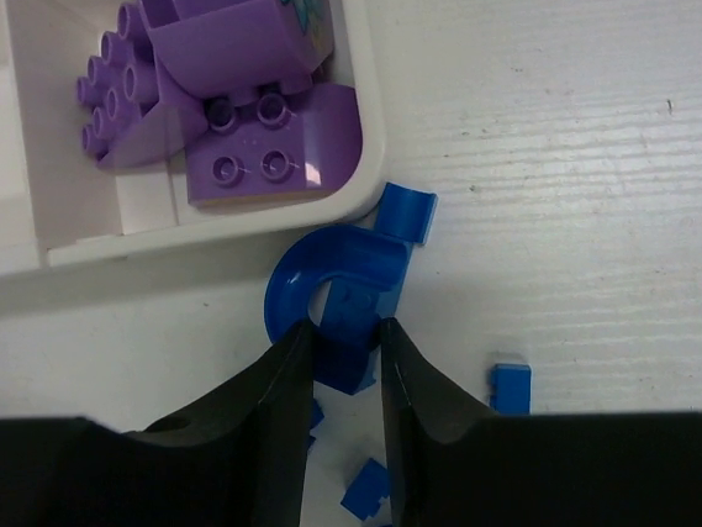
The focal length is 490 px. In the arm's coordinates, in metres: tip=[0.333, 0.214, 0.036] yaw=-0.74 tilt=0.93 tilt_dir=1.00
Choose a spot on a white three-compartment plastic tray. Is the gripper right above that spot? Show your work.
White three-compartment plastic tray: at (46, 210)
Where the gripper would land: (349, 329)
Gap right in the image ≈ -0.084 m
Gap up in the image ≈ 0.037 m
Image right, in the arm's axes = (cos(yaw), sin(yaw)) = (cos(-0.74), sin(-0.74)) = (0.738, -0.674)
Image up, in the arm's axes = (-sin(yaw), cos(yaw)) = (0.674, 0.738)
Move = gap right × image right + gap up × image up = -0.084 × (0.738, -0.674) + 0.037 × (0.674, 0.738) = (-0.037, 0.084) m
Target = tip + move = (0.333, 0.214) + (-0.037, 0.084) = (0.296, 0.298) m
Distance to move = √((-0.037)² + 0.084²) = 0.092 m
Lined up (within 0.02 m)? 0.092 ≥ 0.02, so no
